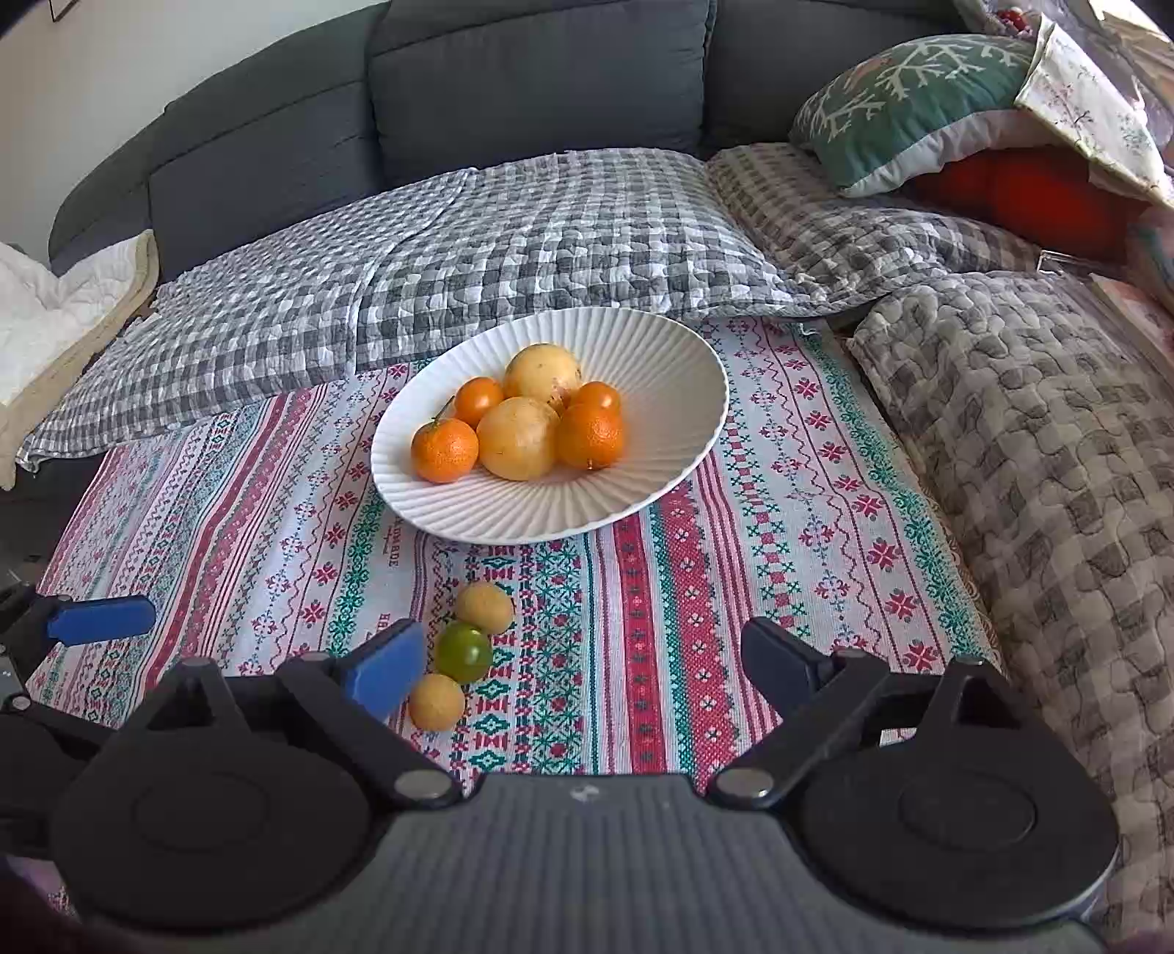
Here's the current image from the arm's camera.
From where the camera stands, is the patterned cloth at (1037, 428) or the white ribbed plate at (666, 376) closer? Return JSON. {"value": "patterned cloth"}
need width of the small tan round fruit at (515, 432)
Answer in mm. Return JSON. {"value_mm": 44}
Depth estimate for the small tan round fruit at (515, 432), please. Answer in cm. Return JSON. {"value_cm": 29.7}
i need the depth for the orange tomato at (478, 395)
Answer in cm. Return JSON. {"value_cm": 32.7}
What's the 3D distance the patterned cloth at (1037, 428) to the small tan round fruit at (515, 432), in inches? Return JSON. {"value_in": 11.3}
